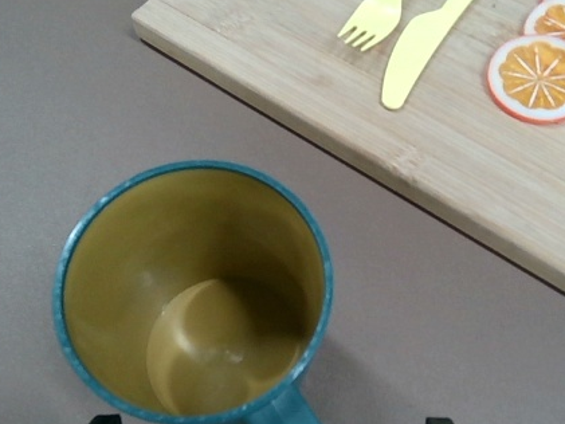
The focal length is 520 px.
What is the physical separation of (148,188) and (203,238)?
1.81 inches

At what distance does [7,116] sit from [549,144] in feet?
0.987

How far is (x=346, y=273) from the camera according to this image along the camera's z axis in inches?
10.11

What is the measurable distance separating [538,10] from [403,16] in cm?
8.2

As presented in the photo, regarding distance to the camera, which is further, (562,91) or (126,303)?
(562,91)

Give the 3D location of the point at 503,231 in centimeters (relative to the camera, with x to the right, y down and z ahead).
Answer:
(10.9, 1.0, 25.1)

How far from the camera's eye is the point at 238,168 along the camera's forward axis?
16.7 cm

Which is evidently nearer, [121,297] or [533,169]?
[121,297]

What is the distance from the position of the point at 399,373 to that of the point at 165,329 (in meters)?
0.109

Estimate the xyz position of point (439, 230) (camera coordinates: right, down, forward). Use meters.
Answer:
(0.082, 0.010, 0.268)

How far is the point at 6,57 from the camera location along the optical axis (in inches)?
12.88

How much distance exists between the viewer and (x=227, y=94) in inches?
12.26

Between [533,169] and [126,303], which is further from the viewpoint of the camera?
[533,169]

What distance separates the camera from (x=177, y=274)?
0.228m

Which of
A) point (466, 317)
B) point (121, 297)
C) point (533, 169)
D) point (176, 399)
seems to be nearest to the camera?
point (121, 297)

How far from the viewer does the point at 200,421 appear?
13.3cm

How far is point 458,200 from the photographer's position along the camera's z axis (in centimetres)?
25.8

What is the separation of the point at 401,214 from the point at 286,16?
13.9 centimetres

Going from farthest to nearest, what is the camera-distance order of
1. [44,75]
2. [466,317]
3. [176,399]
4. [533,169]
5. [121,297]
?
[44,75]
[533,169]
[466,317]
[176,399]
[121,297]

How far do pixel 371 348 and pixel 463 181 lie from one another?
0.097 meters

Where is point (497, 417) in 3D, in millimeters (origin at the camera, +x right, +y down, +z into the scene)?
(96, 92, 222)

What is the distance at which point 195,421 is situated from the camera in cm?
13.2

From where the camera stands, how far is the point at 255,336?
0.238 metres
